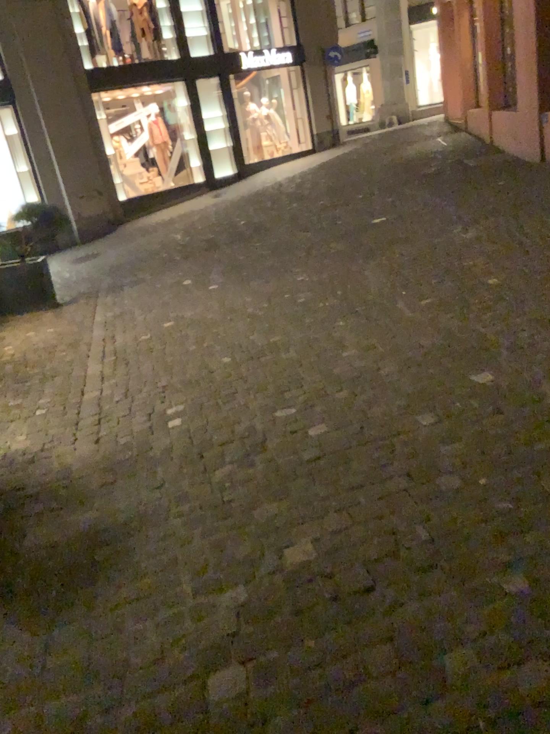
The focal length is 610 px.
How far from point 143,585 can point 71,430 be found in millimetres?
1710

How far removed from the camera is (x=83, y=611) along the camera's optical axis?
2.01 metres

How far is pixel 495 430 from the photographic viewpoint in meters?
2.42

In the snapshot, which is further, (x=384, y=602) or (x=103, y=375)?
(x=103, y=375)

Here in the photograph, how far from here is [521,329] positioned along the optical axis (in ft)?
10.8

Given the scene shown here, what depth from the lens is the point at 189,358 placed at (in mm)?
4293

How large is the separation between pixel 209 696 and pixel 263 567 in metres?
0.48

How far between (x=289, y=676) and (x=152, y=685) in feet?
1.26

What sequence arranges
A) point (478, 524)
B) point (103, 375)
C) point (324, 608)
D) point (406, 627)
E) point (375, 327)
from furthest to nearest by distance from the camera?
point (103, 375)
point (375, 327)
point (478, 524)
point (324, 608)
point (406, 627)

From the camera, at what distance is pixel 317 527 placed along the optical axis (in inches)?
83.2

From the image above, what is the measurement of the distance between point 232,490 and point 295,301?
2.66 meters

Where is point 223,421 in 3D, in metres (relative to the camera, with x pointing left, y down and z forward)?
(0.26, 0.32, 3.15)

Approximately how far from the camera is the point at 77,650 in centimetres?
184

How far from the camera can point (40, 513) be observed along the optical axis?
106 inches

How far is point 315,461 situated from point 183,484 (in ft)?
1.90

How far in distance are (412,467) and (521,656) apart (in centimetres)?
92

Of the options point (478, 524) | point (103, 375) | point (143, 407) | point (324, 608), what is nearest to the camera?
point (324, 608)

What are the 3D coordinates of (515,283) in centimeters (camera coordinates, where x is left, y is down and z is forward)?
(-158, -49, 402)

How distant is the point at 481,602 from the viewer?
1641 millimetres

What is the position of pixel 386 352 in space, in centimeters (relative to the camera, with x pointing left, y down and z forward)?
(-64, -4, 350)

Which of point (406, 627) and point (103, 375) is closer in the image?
point (406, 627)

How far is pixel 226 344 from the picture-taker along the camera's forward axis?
14.4ft
